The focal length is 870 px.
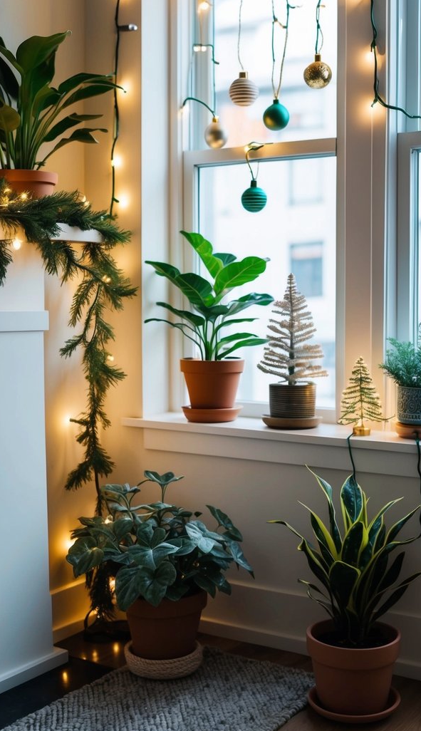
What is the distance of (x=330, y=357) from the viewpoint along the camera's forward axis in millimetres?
3004

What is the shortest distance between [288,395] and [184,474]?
19.2 inches

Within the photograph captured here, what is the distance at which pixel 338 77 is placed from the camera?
114 inches

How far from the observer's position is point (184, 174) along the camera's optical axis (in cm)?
325

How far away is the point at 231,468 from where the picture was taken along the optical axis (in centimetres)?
298

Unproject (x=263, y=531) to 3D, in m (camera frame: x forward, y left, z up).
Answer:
(2.93, -0.18, -0.55)

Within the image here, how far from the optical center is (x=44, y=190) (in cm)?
263

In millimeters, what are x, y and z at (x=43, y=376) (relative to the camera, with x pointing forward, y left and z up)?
(2812, 538, -35)

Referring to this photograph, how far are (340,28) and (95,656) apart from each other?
2.21 m

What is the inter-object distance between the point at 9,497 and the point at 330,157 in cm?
154

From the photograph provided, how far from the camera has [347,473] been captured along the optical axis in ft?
9.00

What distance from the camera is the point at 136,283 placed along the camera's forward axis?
3105 millimetres

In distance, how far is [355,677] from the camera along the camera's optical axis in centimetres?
235

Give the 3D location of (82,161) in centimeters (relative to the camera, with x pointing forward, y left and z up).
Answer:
(318, 47, 75)

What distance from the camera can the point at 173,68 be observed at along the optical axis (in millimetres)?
3191

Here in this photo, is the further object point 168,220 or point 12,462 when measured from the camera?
point 168,220

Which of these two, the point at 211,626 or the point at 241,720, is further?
the point at 211,626

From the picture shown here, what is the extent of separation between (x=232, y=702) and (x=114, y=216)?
5.48 ft

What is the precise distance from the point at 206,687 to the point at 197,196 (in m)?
1.71

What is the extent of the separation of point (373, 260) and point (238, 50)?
3.26ft
